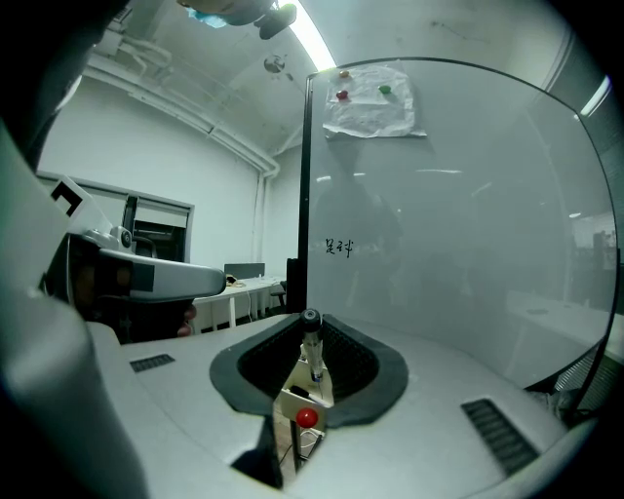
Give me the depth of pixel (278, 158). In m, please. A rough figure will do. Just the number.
2.70
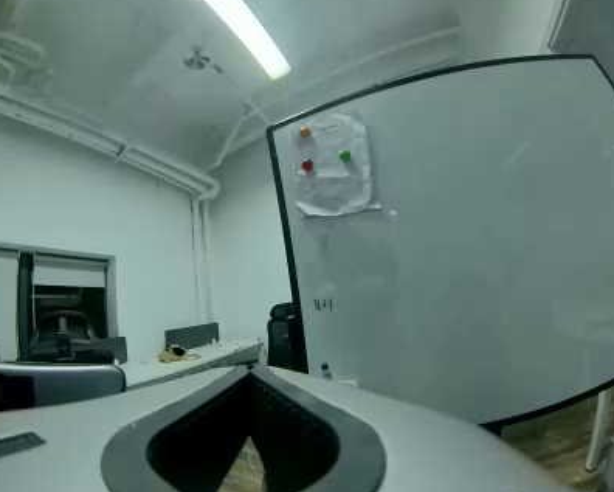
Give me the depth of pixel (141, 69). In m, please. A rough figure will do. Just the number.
1.63
